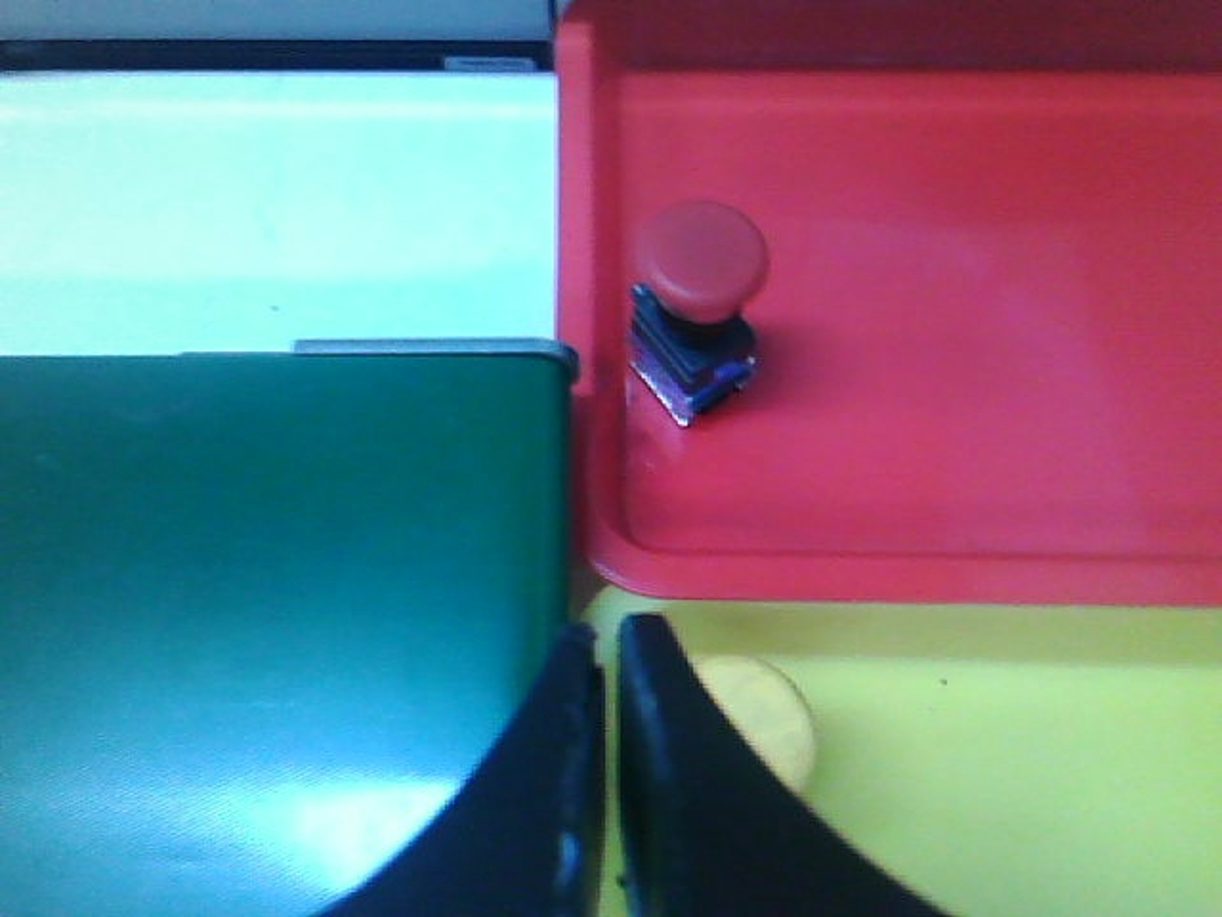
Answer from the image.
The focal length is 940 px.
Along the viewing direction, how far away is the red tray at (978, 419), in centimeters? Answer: Maybe 33.6 centimetres.
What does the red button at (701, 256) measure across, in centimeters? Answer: The red button at (701, 256): about 3.7 centimetres.
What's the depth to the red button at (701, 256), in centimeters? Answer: Looks like 27.1 centimetres.
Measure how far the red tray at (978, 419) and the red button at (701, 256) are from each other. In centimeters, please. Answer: My estimate is 13.1 centimetres.
